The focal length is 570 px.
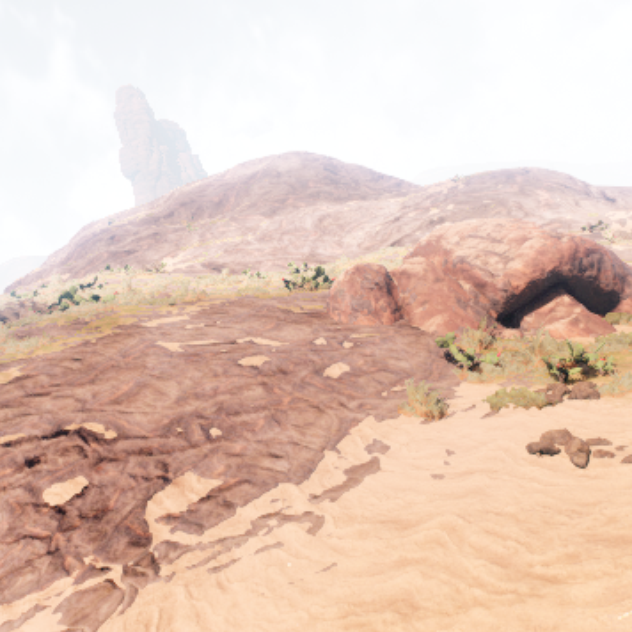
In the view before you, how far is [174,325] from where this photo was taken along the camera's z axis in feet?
30.0

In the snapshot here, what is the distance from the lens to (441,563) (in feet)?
12.5

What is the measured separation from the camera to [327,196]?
4031cm

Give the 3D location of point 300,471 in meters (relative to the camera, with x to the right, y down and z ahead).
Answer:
(-0.16, 1.45, 5.48)

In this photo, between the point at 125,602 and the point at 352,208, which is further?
the point at 352,208

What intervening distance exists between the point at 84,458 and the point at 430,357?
486cm

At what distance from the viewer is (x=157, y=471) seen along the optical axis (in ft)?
18.0

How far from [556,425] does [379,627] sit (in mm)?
3093

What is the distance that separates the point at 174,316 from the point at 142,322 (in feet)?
1.99

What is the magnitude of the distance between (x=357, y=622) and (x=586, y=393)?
388 cm

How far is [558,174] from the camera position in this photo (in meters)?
37.6

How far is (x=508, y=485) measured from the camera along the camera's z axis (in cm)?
465

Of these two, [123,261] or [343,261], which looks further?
[123,261]

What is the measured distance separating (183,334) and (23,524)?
4136 millimetres

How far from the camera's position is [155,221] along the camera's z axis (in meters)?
41.5

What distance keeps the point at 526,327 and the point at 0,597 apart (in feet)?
26.3

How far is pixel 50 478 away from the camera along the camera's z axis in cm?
534

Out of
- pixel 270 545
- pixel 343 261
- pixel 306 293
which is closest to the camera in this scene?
pixel 270 545

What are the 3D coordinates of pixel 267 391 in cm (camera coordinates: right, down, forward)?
(-62, 90, 701)

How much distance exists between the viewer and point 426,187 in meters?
40.0

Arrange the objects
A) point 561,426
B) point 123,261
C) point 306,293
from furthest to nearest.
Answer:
point 123,261
point 306,293
point 561,426

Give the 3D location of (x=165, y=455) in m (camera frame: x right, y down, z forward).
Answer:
(-1.52, 1.38, 5.70)

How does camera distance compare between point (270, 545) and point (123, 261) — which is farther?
point (123, 261)
